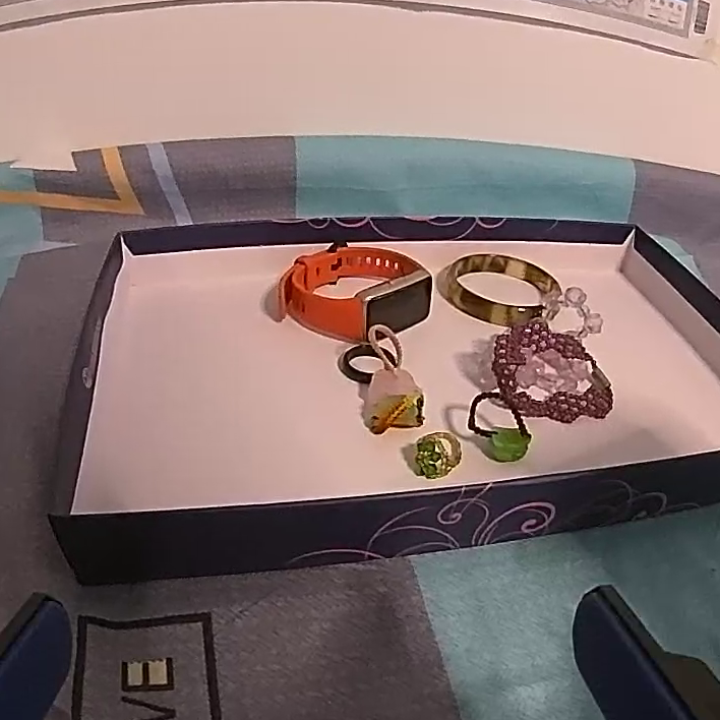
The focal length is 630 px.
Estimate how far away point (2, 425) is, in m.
0.226
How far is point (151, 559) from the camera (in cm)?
17.1
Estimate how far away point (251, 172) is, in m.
0.371
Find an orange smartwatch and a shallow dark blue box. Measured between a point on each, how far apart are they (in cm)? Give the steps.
Orange smartwatch: pixel (403, 297), depth ≈ 26.9 cm
Shallow dark blue box: pixel (171, 541), depth ≈ 16.8 cm
Offset in the image plane ≈ 11.7 cm
Depth offset = 26.9 - 16.8 = 10.1 cm
Total distance = √(offset in the image plane² + depth offset²) = √(11.7² + 10.1²) = 15.5 cm
